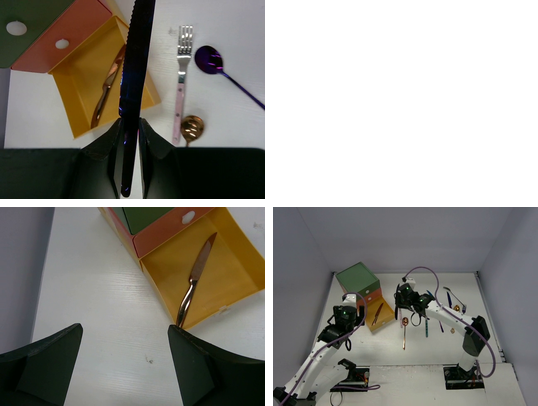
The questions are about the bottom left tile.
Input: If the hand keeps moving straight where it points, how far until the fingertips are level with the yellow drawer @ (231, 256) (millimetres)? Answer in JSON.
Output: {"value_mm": 213}
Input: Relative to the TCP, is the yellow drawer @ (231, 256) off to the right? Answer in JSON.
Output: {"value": true}
